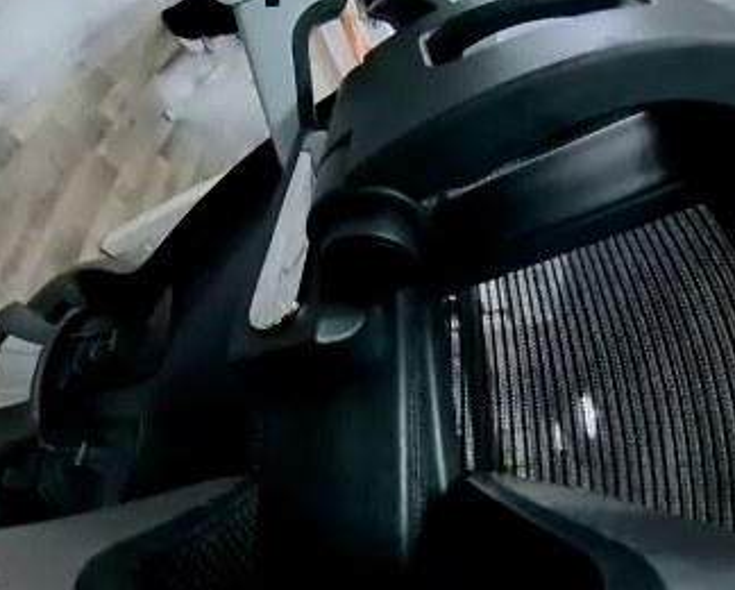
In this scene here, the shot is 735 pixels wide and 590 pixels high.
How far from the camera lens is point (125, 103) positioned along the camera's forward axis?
4.069 feet

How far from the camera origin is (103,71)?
3.705ft

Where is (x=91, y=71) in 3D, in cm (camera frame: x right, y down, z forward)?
(-117.9, -97.5, 107.5)

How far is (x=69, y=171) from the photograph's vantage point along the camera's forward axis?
3.226 feet

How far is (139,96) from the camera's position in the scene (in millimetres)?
1311

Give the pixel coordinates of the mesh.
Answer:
[672,380]

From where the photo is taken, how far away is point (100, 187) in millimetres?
1103

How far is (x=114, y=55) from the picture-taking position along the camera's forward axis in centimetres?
118.3

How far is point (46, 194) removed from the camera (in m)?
0.90

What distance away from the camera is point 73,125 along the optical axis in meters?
1.00

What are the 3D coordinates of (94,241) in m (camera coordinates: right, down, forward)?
(-1.011, -0.202, 1.057)
